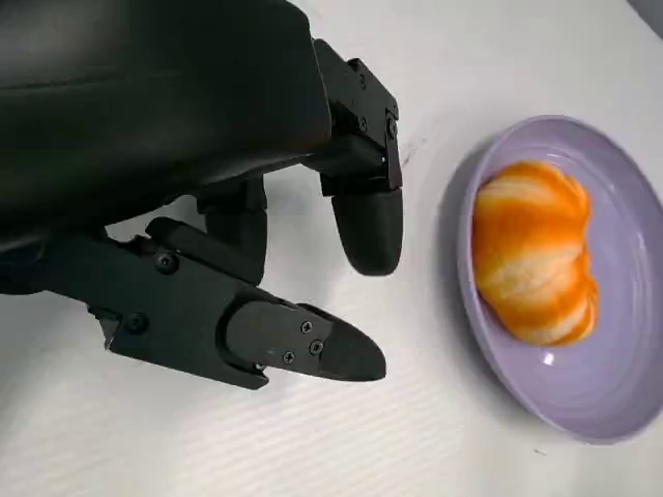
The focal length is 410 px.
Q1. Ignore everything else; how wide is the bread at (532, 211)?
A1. 5.7 cm

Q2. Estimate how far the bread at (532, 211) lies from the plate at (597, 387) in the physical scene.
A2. 14.0 cm

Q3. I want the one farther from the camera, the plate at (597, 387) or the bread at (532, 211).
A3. the plate

